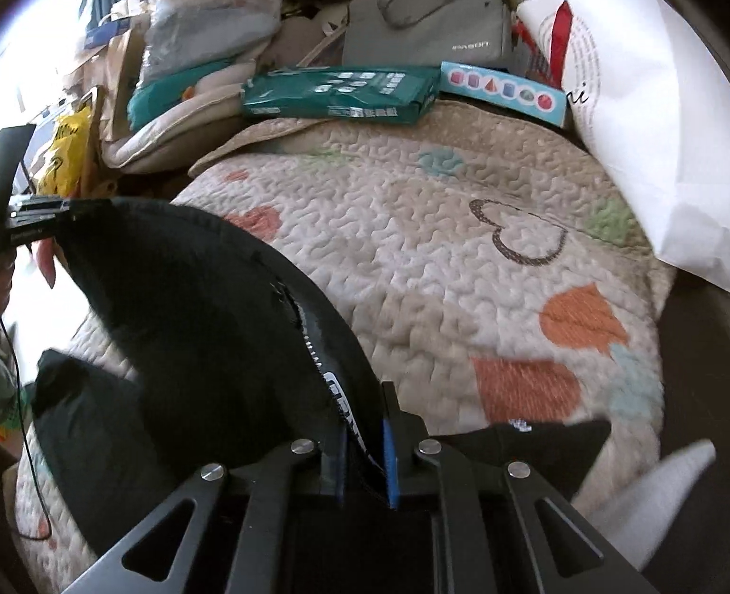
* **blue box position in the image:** (505, 92)
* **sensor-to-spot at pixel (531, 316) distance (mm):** 220
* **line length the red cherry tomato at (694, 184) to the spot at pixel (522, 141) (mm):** not found
